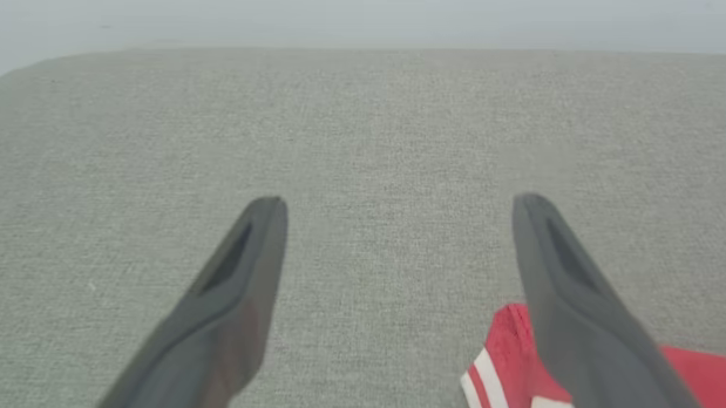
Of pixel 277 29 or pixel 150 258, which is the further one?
pixel 277 29

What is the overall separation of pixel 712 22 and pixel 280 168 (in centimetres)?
55.1

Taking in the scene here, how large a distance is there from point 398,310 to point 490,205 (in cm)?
8.5

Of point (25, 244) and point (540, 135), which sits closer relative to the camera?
point (25, 244)

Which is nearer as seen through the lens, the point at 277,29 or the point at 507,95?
the point at 507,95

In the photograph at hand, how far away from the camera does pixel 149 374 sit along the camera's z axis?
0.072 metres

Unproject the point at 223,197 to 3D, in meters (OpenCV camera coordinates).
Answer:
(-0.078, -0.004, 0.334)

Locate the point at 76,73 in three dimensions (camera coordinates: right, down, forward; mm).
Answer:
(-232, -107, 484)

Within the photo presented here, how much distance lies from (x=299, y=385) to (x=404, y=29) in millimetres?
498

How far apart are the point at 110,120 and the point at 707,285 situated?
1.251 feet

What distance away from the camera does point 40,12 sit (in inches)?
27.17

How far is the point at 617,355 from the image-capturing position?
7.1 centimetres

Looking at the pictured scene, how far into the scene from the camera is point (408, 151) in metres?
0.353

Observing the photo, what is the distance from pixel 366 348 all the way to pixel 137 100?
0.280 m

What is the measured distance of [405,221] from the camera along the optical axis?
30.8 cm

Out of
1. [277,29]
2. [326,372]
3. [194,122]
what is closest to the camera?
[326,372]

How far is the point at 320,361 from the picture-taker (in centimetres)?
25.2

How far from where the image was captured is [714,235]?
28.4cm

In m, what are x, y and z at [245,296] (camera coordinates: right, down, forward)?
(-0.016, 0.013, 0.084)

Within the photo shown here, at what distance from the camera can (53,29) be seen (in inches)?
27.80

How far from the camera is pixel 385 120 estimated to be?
38.3 centimetres

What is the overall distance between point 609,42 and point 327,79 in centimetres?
38.2

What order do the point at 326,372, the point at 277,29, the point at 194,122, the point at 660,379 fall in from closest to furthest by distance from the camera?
the point at 660,379
the point at 326,372
the point at 194,122
the point at 277,29
